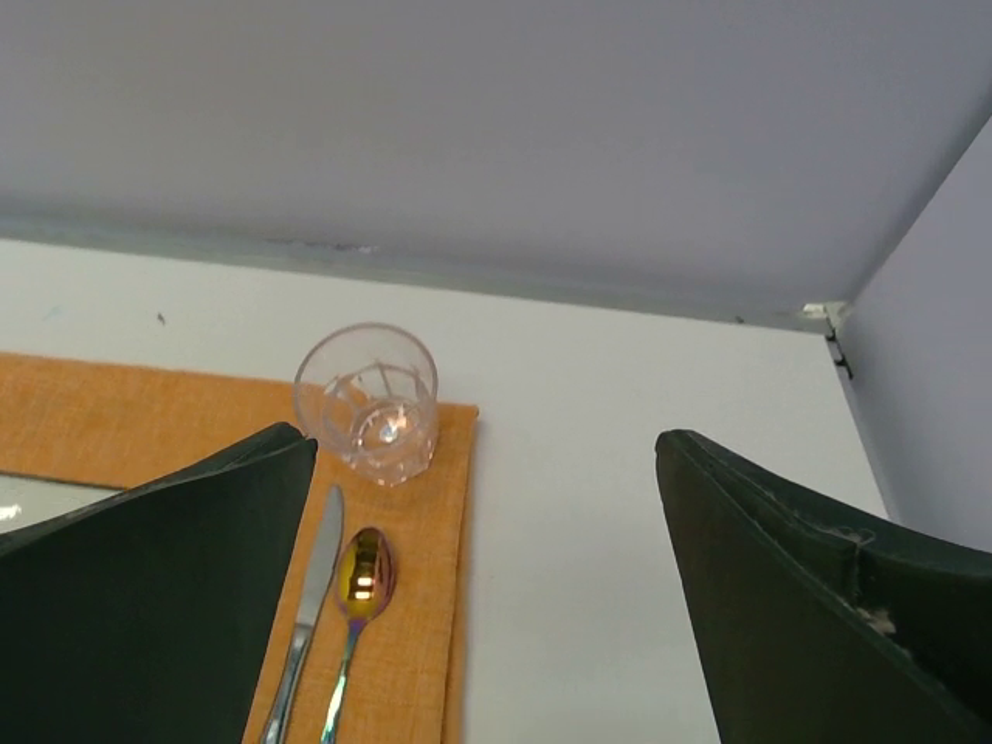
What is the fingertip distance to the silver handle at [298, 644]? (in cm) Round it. 26 cm
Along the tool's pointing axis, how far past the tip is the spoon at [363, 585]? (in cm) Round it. 5 cm
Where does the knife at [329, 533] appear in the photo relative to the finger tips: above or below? Below
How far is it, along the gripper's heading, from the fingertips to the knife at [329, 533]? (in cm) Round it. 8 cm
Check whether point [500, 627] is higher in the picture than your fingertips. No
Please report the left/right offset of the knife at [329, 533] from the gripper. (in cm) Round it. Left 10 cm
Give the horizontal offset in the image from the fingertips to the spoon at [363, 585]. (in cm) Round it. Left 7 cm
